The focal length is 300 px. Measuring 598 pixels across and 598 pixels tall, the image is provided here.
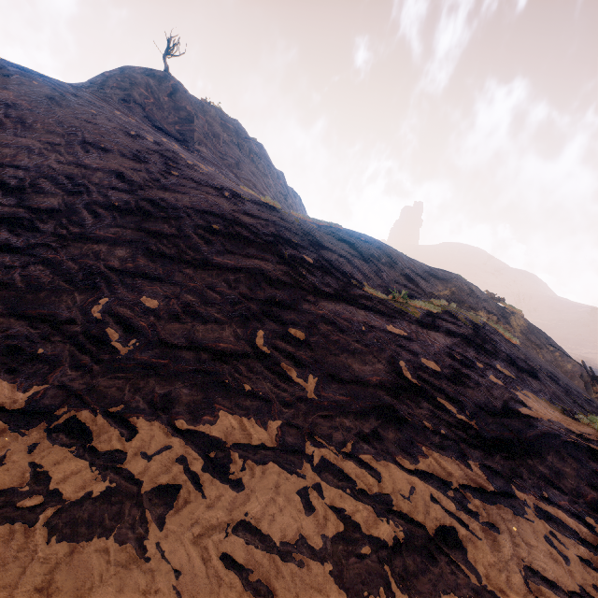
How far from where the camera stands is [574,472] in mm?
4703

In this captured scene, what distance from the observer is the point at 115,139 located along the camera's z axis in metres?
12.9

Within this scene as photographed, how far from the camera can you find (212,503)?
298 centimetres

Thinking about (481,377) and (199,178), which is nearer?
(481,377)

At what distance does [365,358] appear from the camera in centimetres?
612

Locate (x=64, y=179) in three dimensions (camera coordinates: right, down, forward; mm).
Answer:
(-7339, -3735, 9375)

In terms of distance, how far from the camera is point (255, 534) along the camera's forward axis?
9.09 ft

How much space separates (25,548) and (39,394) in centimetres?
194

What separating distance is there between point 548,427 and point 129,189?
41.2 feet

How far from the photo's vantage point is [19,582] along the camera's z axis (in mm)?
2086

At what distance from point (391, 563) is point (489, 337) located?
323 inches

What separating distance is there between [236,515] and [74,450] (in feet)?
6.00

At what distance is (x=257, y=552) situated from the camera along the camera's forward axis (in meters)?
2.63

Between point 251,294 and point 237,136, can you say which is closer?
point 251,294

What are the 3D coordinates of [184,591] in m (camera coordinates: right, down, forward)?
(-0.87, 2.23, 2.28)

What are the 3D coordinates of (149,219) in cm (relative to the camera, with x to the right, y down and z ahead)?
(-435, -233, 872)

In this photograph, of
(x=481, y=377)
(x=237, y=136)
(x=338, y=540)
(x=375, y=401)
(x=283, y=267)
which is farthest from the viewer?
(x=237, y=136)

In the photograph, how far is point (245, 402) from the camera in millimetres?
4355

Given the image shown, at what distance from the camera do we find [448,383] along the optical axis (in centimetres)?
614

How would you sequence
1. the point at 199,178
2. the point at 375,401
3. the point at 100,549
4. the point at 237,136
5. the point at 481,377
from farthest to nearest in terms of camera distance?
1. the point at 237,136
2. the point at 199,178
3. the point at 481,377
4. the point at 375,401
5. the point at 100,549

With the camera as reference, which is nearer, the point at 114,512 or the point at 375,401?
the point at 114,512

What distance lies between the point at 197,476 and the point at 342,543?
5.24 feet

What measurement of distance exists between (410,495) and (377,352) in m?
3.04
